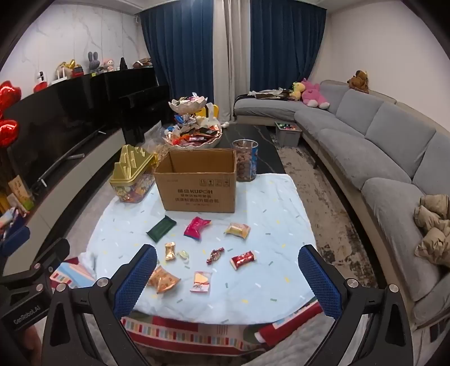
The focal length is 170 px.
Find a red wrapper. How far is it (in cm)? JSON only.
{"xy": [247, 257], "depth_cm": 39.8}
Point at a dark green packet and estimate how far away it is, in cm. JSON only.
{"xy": [166, 224], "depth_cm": 49.5}
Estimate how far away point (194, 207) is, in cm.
53.3
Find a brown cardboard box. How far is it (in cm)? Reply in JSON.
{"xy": [194, 179], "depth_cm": 45.9}
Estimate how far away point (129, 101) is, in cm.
143.9
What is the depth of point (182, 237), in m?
0.47
